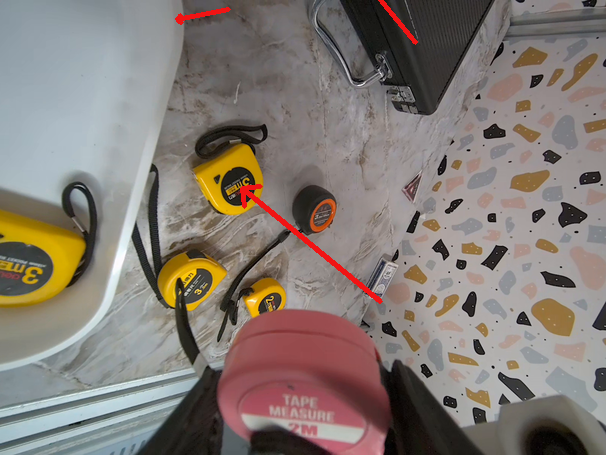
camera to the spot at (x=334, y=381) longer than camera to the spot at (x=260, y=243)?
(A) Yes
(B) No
(B) No
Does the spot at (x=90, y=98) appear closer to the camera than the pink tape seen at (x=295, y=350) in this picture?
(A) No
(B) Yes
(A) No
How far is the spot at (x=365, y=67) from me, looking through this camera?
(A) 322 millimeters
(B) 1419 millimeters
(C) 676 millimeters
(A) 322 millimeters
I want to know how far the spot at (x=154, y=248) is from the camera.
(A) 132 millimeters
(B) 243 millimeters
(B) 243 millimeters
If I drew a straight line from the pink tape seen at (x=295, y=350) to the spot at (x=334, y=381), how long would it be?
13 millimeters
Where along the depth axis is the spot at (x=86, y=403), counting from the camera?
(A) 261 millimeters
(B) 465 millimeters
(A) 261 millimeters
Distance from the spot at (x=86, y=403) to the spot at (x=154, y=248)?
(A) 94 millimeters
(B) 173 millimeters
(B) 173 millimeters
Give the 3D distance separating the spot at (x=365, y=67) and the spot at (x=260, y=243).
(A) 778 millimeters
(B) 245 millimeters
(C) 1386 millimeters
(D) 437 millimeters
(B) 245 millimeters
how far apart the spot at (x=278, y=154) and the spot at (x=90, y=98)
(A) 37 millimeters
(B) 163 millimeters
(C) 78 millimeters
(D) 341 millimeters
(B) 163 millimeters
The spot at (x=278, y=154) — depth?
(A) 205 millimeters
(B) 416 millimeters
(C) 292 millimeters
(C) 292 millimeters
